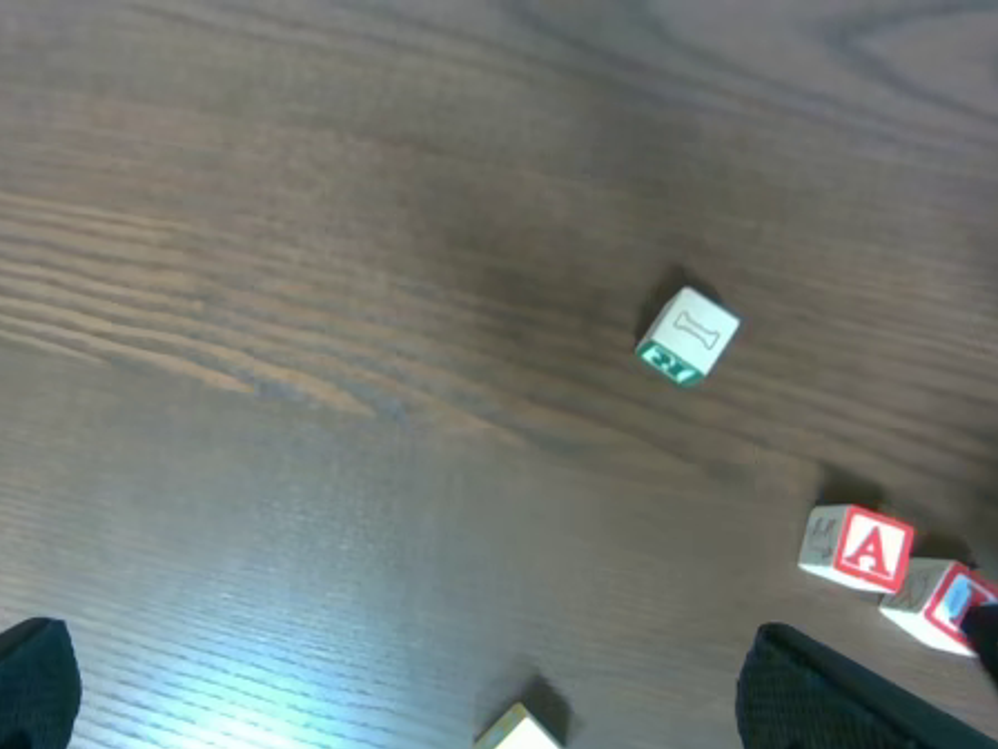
1. Left or right: which way must the jaws travel to line up with the gift-picture cube at 854,553?
Horizontally, the gift-picture cube at 854,553 is offset from the gripper to the right.
2. How much reach is still needed along the approach axis to get level with the gift-picture cube at 854,553?
In the gripper's forward direction, the gap from the tips to the gift-picture cube at 854,553 measures 18 centimeters.
